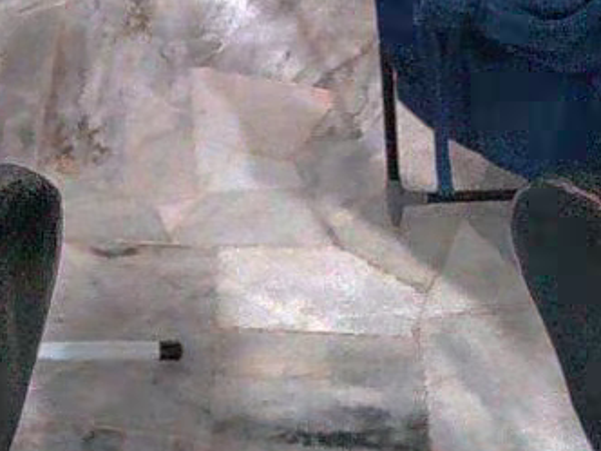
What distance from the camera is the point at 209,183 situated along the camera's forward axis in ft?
3.98

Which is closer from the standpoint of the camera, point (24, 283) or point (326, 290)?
point (24, 283)

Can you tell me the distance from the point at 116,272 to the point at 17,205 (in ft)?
3.42

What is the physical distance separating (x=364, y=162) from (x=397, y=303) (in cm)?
28.9

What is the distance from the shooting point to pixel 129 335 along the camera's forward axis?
39.90 inches

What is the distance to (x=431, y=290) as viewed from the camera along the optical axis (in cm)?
101.1

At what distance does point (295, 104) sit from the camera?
1.33m

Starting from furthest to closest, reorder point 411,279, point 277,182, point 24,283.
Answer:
1. point 277,182
2. point 411,279
3. point 24,283

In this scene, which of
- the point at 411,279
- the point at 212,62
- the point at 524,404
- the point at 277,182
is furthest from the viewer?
the point at 212,62

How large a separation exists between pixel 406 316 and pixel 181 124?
58.5cm

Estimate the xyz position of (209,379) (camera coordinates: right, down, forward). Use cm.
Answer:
(-11.9, 19.6, 95.7)

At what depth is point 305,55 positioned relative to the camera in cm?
144.5

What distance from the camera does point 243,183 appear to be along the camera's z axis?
3.941 ft

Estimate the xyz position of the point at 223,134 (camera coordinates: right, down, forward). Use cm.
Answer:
(-13.9, -16.3, 130.1)

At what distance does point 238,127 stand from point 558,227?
1.24 metres

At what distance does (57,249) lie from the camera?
0.332ft

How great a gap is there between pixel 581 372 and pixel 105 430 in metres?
0.91

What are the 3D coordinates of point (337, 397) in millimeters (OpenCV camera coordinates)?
(43, 208, 922)

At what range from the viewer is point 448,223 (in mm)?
1089

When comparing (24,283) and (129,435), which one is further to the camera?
(129,435)

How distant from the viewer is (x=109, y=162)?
4.210 ft

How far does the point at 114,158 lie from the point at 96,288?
0.30m

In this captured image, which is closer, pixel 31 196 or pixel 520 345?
pixel 31 196
